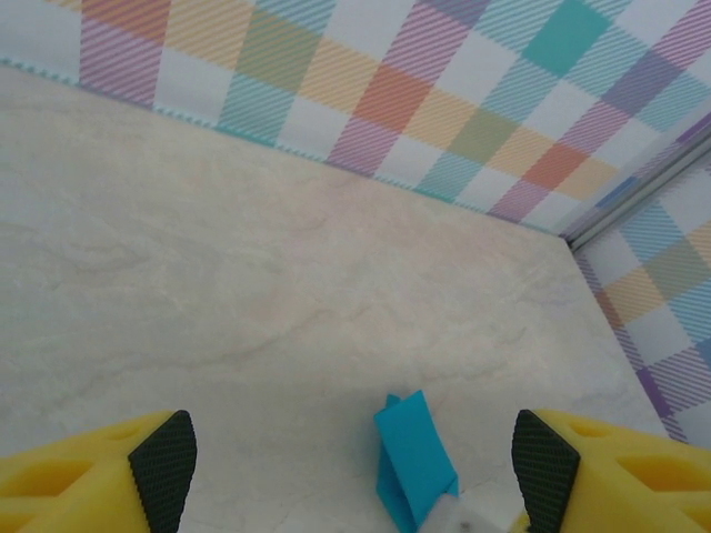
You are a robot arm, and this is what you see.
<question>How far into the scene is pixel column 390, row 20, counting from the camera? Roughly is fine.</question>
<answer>545 millimeters.</answer>
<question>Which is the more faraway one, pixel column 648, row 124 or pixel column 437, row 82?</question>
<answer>Pixel column 648, row 124.</answer>
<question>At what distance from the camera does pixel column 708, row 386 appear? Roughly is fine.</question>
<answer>713 millimeters.</answer>
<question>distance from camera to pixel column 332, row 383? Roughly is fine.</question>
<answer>457 millimeters.</answer>
